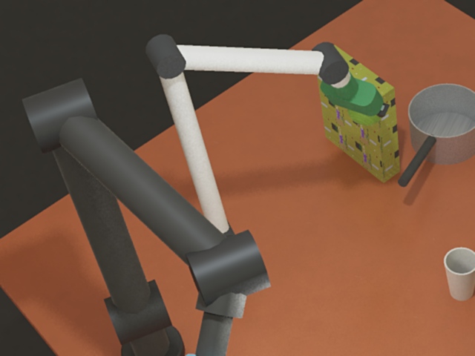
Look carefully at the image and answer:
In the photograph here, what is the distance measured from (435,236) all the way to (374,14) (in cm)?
74.7

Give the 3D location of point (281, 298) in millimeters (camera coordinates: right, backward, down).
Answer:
(94, -2439, 258)

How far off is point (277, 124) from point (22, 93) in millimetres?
1722

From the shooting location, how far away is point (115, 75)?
422.4 centimetres

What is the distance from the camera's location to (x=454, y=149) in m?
2.57

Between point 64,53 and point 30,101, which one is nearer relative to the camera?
point 30,101

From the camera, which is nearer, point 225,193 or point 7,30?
point 225,193

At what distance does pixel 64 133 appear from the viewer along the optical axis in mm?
1920

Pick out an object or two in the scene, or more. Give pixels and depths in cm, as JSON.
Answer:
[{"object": "cup", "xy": [460, 272], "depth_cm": 237.2}]

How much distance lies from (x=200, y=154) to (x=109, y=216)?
230 millimetres

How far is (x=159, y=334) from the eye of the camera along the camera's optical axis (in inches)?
90.50

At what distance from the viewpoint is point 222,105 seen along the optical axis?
284.6 cm

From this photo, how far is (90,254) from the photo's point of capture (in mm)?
2598

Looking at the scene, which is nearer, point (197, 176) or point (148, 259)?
point (197, 176)

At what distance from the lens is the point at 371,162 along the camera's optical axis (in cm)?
259.3

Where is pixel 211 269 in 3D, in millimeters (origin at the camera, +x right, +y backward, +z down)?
(-41, -1780, 143)

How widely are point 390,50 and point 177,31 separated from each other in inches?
62.56

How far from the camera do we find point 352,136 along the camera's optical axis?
2595 mm
